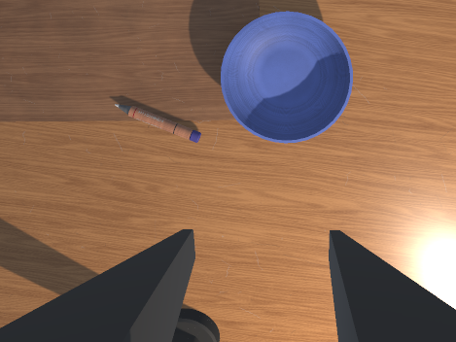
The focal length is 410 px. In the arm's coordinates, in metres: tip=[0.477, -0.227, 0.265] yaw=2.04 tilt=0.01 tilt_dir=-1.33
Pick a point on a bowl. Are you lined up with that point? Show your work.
Bowl: pixel (286, 77)
Going straight down, the gripper lands at: (283, 82)
Gap right in the image ≈ 0.004 m
Gap up in the image ≈ 0.006 m
Image right, in the arm's axes = (cos(yaw), sin(yaw)) = (cos(2.04), sin(2.04)) = (-0.452, 0.892)
Image up, in the arm's axes = (-sin(yaw), cos(yaw)) = (-0.892, -0.452)
Move = gap right × image right + gap up × image up = 0.004 × (-0.452, 0.892) + 0.006 × (-0.892, -0.452) = (-0.007, 0.001) m
Goal = tip + move = (0.477, -0.227) + (-0.007, 0.001) = (0.470, -0.226) m
Distance to move = √((-0.007)² + 0.001²) = 0.007 m
Lined up (within 0.02 m)? 0.007 < 0.02, so yes
